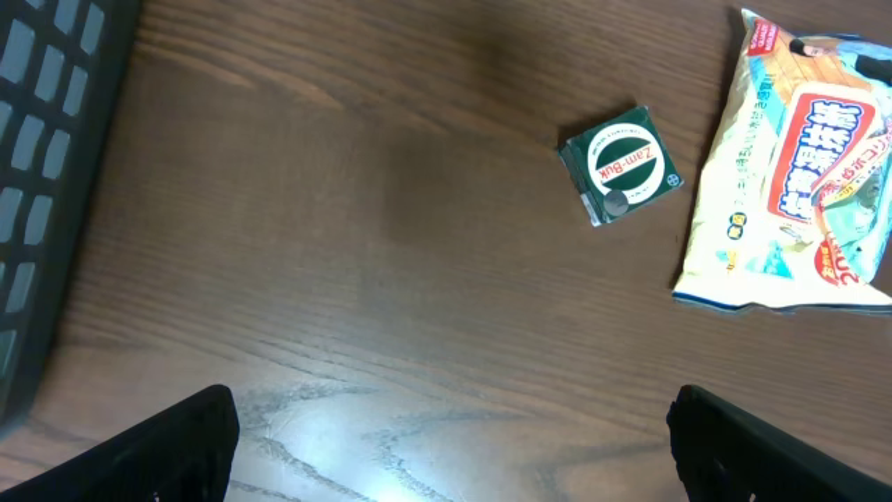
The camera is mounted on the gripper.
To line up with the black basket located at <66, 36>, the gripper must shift left.
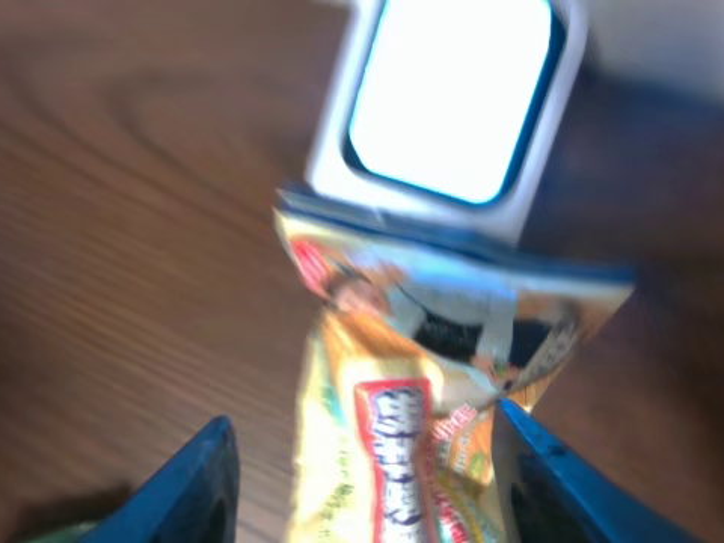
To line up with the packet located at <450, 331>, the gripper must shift right.
